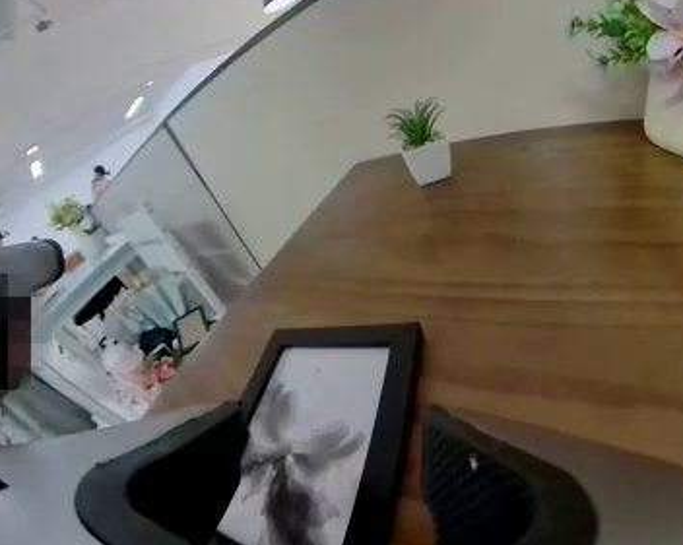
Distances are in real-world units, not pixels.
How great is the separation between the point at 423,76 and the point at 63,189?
17.969 ft

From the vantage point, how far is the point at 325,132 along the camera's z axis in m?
0.473

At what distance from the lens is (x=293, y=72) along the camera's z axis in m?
0.413

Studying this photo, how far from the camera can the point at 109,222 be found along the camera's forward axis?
1.550 m

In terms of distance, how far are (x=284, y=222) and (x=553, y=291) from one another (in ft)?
2.055

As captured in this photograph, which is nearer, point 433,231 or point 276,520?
point 276,520

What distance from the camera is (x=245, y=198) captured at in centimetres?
71.7

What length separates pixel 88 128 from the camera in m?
3.091

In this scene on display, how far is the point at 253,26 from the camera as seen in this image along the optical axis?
12.083 ft

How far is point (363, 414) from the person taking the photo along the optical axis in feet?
0.484

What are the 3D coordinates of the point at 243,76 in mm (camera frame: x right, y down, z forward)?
(-177, -360, 456)

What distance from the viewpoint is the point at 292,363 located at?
0.638 ft

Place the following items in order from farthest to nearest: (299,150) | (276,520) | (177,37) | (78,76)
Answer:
(177,37)
(78,76)
(299,150)
(276,520)

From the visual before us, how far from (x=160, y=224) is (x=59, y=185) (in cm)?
480.0

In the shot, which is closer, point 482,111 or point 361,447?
point 361,447

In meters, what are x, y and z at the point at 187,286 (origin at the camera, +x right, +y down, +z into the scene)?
(-0.493, 0.046, 0.863)

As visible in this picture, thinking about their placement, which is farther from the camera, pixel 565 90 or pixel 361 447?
pixel 565 90

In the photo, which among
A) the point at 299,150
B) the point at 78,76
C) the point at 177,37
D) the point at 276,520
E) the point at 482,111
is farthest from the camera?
the point at 177,37

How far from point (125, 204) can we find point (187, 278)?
75.7 centimetres

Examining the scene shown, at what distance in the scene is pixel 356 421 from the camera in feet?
0.480

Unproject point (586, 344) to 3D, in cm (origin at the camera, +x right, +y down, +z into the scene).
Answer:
(12.7, 3.8, 12.5)

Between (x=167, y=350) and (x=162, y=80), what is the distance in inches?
183.72

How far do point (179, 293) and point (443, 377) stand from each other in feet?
2.963
